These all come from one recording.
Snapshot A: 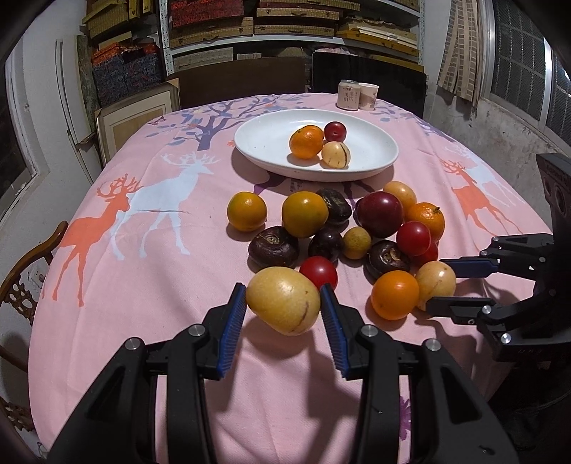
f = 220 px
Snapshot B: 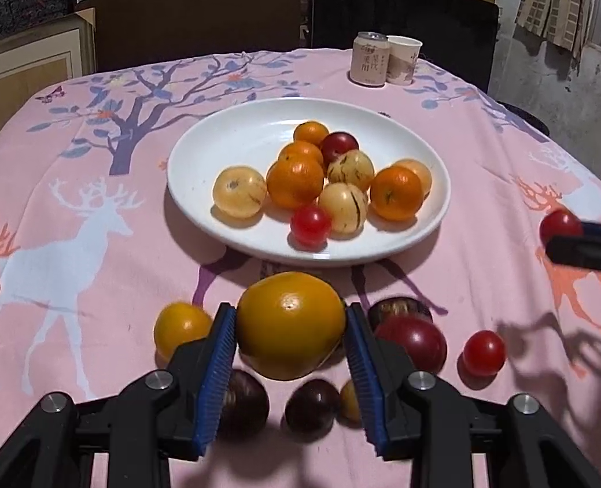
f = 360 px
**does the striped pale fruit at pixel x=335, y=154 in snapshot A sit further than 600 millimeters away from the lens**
Nope

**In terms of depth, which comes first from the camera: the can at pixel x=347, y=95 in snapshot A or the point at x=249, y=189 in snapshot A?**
I'd say the point at x=249, y=189 in snapshot A.

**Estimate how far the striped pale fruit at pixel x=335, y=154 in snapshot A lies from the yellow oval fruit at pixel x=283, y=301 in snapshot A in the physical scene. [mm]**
Roughly 221 millimeters in a straight line.

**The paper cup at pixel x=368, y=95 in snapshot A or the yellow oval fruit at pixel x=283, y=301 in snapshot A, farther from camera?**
The paper cup lies farther out.

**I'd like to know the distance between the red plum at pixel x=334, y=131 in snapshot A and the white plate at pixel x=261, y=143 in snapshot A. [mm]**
Best guess: 122 millimeters.

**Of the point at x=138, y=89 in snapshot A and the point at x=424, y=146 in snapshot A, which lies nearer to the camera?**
Should be the point at x=424, y=146 in snapshot A.

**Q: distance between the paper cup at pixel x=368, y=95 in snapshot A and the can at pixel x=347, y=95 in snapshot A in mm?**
roughly 77 millimeters

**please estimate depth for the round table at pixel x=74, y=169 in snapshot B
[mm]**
It's about 330 millimeters away.

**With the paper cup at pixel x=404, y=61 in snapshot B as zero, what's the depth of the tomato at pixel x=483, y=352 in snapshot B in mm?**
About -369 millimeters.

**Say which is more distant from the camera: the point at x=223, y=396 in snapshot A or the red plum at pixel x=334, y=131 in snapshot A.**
It would be the red plum at pixel x=334, y=131 in snapshot A.

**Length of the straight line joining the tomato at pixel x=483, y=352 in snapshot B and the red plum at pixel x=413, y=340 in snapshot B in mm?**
65 millimeters

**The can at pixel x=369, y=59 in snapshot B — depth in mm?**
535 millimeters.

